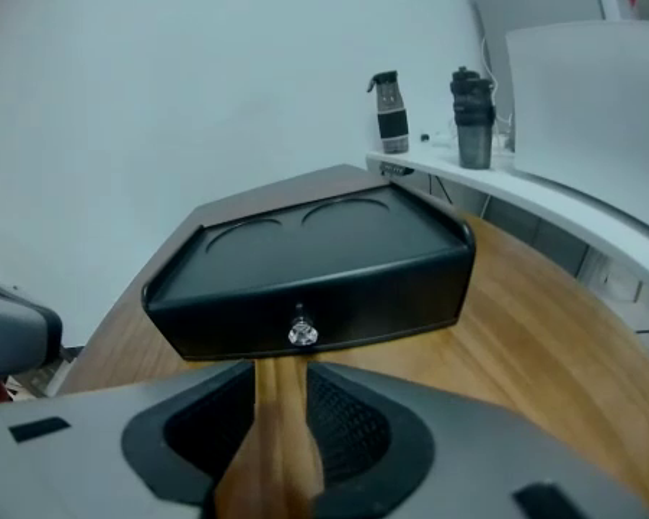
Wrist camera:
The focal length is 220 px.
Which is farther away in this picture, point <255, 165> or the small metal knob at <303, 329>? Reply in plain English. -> Probably point <255, 165>.
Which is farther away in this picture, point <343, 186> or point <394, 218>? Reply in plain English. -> Probably point <343, 186>.
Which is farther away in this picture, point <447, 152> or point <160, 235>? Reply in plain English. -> Probably point <160, 235>.
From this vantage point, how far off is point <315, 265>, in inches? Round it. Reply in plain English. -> I'd say 6 inches.
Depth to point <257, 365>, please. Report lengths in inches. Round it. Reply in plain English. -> Roughly 6 inches.
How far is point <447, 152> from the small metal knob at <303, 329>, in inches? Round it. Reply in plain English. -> approx 27 inches
